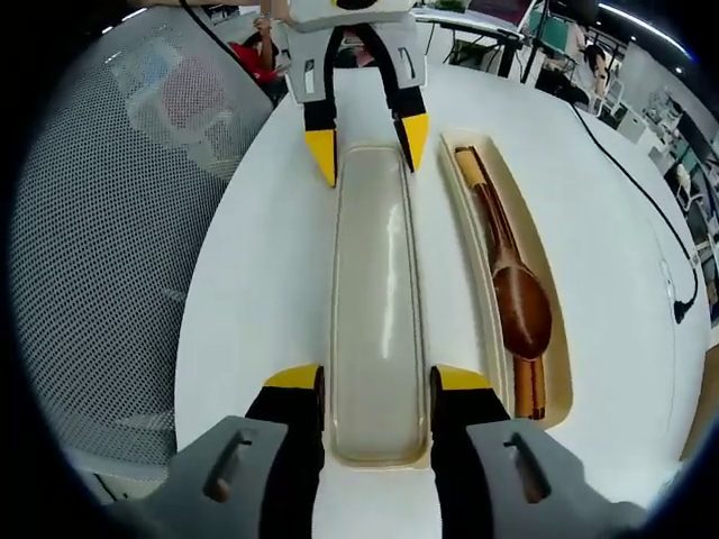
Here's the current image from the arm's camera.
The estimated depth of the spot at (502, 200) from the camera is 0.164 m.
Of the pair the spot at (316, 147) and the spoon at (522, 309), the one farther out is the spot at (316, 147).
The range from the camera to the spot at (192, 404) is 0.106 m.
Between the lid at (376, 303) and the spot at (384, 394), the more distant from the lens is the lid at (376, 303).
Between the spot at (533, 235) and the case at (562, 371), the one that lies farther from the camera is the spot at (533, 235).
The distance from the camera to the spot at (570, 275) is 0.144 m.
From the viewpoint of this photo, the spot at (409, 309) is 0.133 m away.
